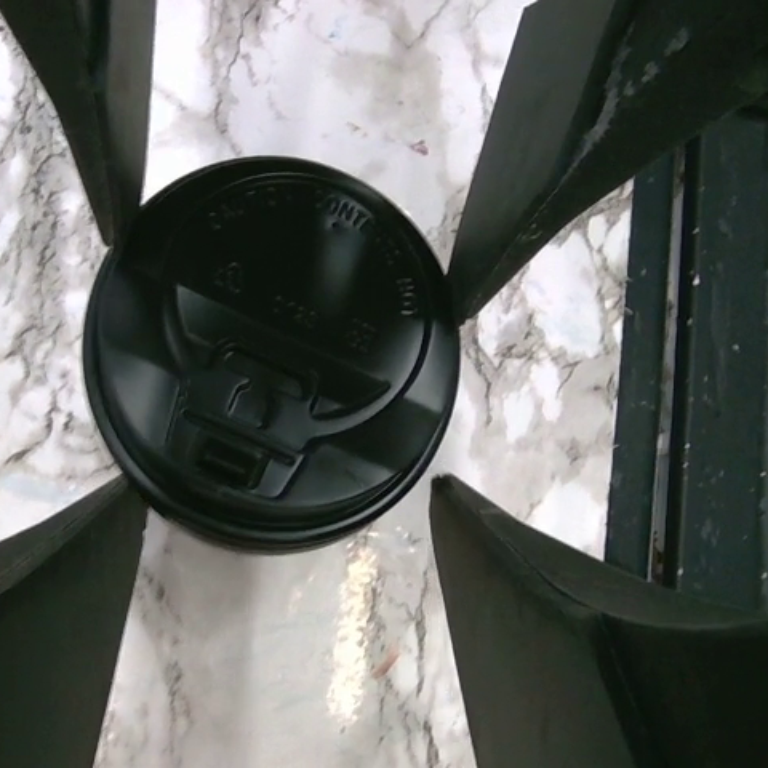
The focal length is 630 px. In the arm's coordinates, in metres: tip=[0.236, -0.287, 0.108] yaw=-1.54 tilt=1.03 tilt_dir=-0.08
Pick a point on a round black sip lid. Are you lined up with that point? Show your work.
Round black sip lid: pixel (271, 332)
Where the gripper would land if lowered straight down: (289, 470)
Offset right in the image ≈ -0.008 m
Offset up in the image ≈ 0.026 m
Image right, in the arm's axes = (cos(yaw), sin(yaw)) = (cos(-1.54), sin(-1.54)) = (0.031, -1.000)
Image up, in the arm's axes = (-sin(yaw), cos(yaw)) = (1.000, 0.031)
Move = offset right * image right + offset up * image up = -0.008 * (0.031, -1.000) + 0.026 * (1.000, 0.031) = (0.026, 0.009) m
New position = tip + move = (0.236, -0.287) + (0.026, 0.009) = (0.262, -0.278) m
Length of the move = sqrt(0.026^2 + 0.009^2) = 0.028 m
Lined up (within 0.02 m)? 0.028 >= 0.02, so no
